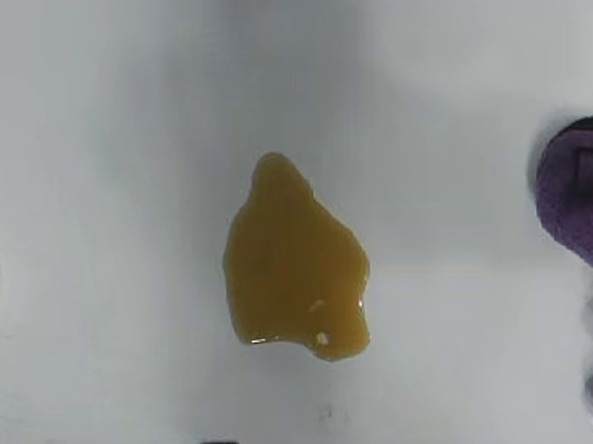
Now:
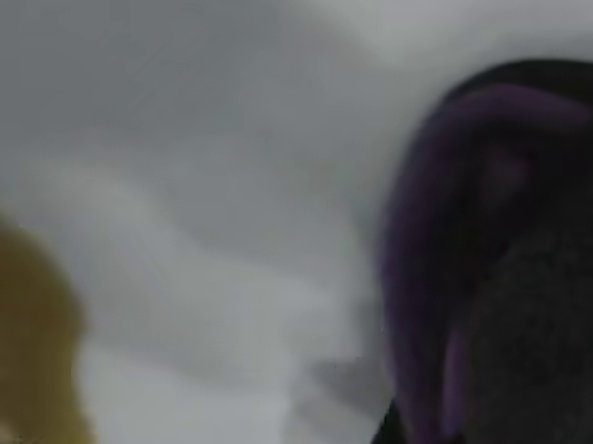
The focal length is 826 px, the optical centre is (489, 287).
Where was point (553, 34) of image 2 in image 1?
[542, 103]
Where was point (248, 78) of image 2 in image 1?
[403, 146]
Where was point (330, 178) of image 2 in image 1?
[444, 189]
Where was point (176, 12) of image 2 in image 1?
[371, 120]
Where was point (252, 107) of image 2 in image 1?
[406, 159]
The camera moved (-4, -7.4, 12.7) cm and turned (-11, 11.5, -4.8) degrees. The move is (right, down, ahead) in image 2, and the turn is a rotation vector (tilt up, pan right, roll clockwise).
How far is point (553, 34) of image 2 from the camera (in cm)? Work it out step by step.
Match in image 1: (542, 103)
Lens distortion: small
Corrected for the turn = (542, 103) rotated by (11, -11.5, 4.8) degrees = (397, -77)
Disparity in x = 397 - 553 = -156 px
Pixels from centre = 397 - 489 = -92 px
Depth = (focal length * move right - pixels from centre * move ahead) / disparity = (826 * (-4) - (-92) * 12.7) / (-156) = (-3304 - (-1168.4)) / (-156) = -2135.6 / (-156) = 13.7 cm
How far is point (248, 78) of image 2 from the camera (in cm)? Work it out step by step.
Match in image 1: (403, 146)
Lens distortion: small
Corrected for the turn = (403, 146) rotated by (11, -11.5, 4.8) degrees = (240, -50)
Disparity in y = -50 - 78 = -128 px
Pixels from centre = -50 - 287 = -337 px
Depth = (focal length * move down - pixels from centre * move ahead) / disparity = (826 * (-7.4) - (-337) * 12.7) / (-128) = (-6112.4 - (-4279.9)) / (-128) = -1832.5 / (-128) = 14.3 cm
